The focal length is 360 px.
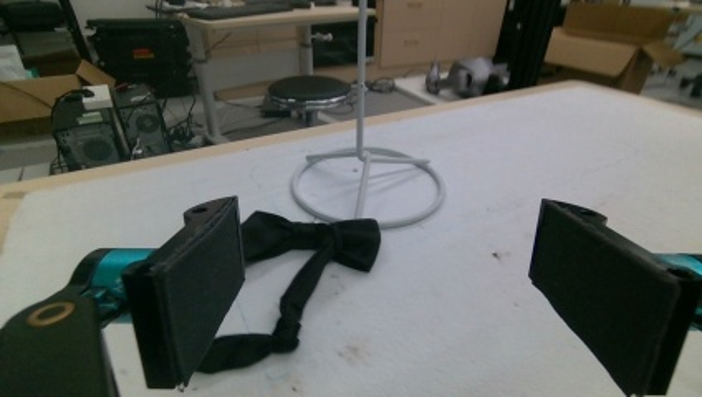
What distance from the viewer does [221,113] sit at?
2299mm

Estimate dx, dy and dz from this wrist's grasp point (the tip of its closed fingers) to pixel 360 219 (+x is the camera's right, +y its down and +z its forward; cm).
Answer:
(-0.3, 0.8, 15.3)

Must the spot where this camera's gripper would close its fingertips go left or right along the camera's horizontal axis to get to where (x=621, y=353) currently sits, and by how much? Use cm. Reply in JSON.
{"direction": "right", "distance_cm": 4.2}

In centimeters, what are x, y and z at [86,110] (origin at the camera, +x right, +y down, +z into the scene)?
(-94.2, -31.7, 127.0)

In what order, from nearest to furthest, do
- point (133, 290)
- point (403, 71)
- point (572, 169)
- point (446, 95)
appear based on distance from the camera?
point (133, 290) < point (572, 169) < point (446, 95) < point (403, 71)

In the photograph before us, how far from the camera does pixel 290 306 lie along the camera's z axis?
0.198 m

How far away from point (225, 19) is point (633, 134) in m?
1.266

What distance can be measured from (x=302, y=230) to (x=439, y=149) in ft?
0.694

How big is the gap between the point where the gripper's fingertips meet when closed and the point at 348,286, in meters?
0.122

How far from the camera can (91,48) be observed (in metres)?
2.171

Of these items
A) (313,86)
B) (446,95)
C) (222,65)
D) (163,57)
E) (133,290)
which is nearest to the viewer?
(133,290)

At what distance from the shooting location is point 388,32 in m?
2.895

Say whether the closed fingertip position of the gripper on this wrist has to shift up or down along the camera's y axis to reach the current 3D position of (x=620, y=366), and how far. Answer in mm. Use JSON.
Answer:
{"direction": "down", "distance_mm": 25}

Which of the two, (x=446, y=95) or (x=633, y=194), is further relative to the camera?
(x=446, y=95)

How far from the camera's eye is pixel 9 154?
66.77 inches

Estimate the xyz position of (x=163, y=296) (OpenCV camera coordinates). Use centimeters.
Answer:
(-3.3, 1.7, 6.2)

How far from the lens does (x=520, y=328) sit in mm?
202

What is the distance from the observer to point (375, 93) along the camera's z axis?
108.04 inches

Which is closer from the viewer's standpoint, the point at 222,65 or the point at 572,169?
the point at 572,169

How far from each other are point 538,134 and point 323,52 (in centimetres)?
260.0

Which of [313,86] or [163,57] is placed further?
[163,57]

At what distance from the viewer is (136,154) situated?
1372 mm

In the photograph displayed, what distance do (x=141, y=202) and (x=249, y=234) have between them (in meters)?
0.120

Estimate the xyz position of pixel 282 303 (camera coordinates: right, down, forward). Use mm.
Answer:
(-38, 58, 199)

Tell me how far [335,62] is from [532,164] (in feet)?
8.952

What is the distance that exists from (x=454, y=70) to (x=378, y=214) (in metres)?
2.529

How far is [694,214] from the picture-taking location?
11.87 inches
